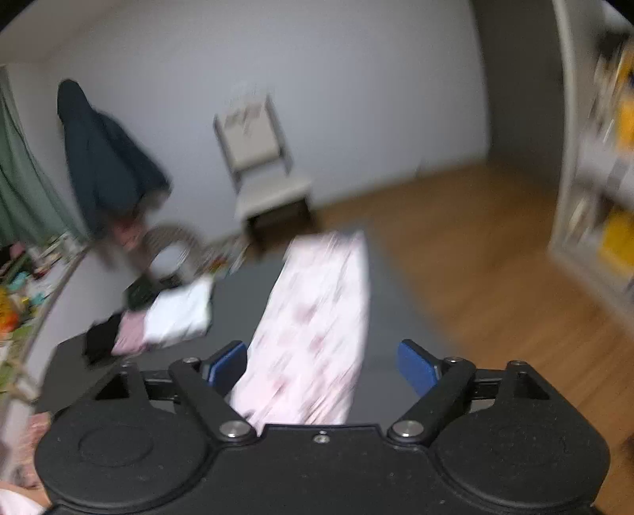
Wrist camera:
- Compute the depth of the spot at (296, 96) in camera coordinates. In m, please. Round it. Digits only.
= 1.6
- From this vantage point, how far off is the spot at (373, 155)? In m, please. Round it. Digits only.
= 1.9
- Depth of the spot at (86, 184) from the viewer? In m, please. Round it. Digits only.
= 1.1
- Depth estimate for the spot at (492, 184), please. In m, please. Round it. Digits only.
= 2.0
